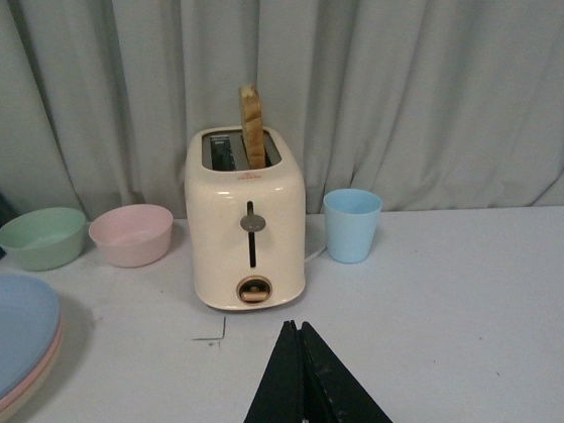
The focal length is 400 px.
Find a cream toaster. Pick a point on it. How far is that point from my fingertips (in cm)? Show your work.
Where the fingertips would meet: pixel (279, 329), depth ≈ 10.0 cm
Cream toaster: pixel (245, 214), depth ≈ 40.1 cm
Ahead = object depth - fingertip depth = 40.1 - 10.0 = 30.1 cm
Right of the fingertips ≈ -1.0 cm
Down from the fingertips ≈ -4.7 cm
Distance = √(ahead² + right² + down²) = √(30.1² + (-1.0)² + (-4.7)²) = 30.5 cm
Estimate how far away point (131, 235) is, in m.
0.63
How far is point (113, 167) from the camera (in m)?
0.60
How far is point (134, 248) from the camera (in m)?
0.54
